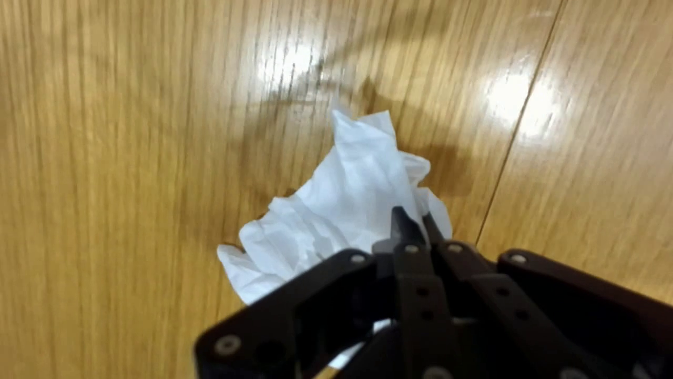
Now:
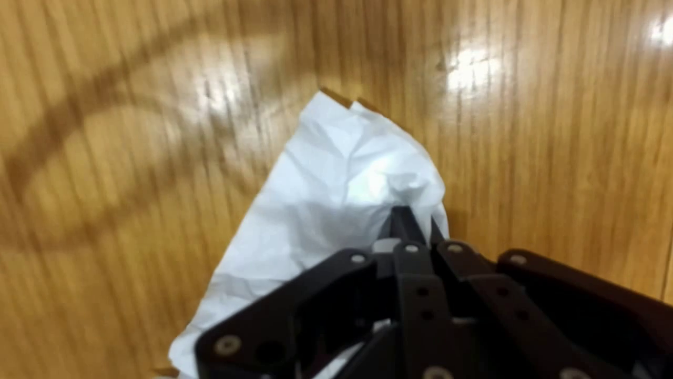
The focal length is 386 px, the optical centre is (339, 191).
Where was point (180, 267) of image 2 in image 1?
[116, 188]
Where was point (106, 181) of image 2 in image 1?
[83, 118]
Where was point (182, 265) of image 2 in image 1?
[118, 187]
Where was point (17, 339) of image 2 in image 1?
[8, 199]
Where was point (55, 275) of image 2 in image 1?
[40, 166]
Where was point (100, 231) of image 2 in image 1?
[72, 148]
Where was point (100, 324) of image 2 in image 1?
[59, 208]
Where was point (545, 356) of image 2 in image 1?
on the gripper
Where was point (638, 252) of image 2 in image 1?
hidden
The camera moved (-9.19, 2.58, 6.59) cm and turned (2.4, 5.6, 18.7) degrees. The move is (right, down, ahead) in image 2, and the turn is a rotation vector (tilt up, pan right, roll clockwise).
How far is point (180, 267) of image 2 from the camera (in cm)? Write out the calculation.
Match in image 1: (116, 188)
Lens distortion: small
With the camera's turn undone = (116, 188) rotated by (-2.4, -5.6, -18.7) degrees = (76, 287)
Disparity in x = 76 - 180 = -104 px
Pixels from centre = 76 - 339 = -263 px
Depth = (focal length * move right - pixels from centre * move ahead) / disparity = (386 * (-9.19) - (-263) * 6.59) / (-104) = (-3547.34 - (-1733.17)) / (-104) = -1814.17 / (-104) = 17.4 cm
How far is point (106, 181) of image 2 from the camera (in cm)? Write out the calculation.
Match in image 1: (83, 118)
Lens distortion: small
With the camera's turn undone = (83, 118) rotated by (-2.4, -5.6, -18.7) degrees = (18, 228)
Disparity in x = 18 - 106 = -88 px
Pixels from centre = 18 - 339 = -321 px
Depth = (focal length * move right - pixels from centre * move ahead) / disparity = (386 * (-9.19) - (-321) * 6.59) / (-88) = (-3547.34 - (-2115.39)) / (-88) = -1431.95 / (-88) = 16.3 cm
